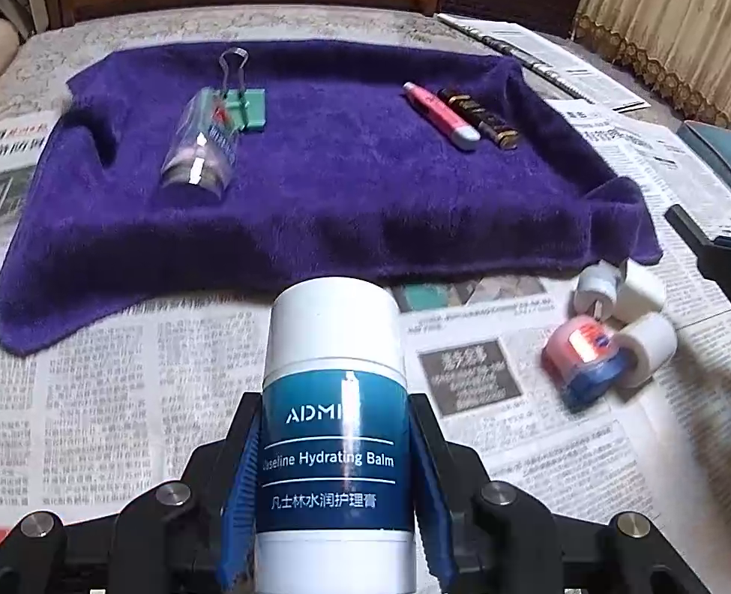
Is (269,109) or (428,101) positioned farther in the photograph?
(428,101)

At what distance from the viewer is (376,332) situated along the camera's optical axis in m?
0.109

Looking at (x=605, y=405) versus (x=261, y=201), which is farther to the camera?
(x=261, y=201)

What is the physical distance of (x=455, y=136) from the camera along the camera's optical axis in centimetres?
29.7

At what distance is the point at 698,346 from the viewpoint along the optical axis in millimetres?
232

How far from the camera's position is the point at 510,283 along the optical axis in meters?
0.230

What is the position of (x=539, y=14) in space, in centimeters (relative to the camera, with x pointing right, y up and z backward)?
(106.7, 166.5, -223.5)

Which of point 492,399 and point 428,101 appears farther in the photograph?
point 428,101

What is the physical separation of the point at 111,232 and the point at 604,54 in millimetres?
2978

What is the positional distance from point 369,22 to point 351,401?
0.519m

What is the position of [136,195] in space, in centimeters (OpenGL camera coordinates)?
(-12.0, 5.4, -21.7)

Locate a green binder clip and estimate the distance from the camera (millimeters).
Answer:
[246, 99], 265 millimeters

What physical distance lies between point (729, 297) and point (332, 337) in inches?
8.77

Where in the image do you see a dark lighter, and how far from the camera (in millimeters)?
[480,118], 320 millimeters

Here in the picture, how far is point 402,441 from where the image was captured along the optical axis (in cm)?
9.7

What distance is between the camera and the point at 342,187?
24.8 centimetres

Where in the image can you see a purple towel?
[334, 189]

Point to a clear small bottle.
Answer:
(201, 148)

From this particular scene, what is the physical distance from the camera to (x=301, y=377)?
0.328ft

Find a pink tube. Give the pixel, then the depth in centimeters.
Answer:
(439, 115), 30.8 centimeters

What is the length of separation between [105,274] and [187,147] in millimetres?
73

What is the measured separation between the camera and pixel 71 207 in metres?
0.168
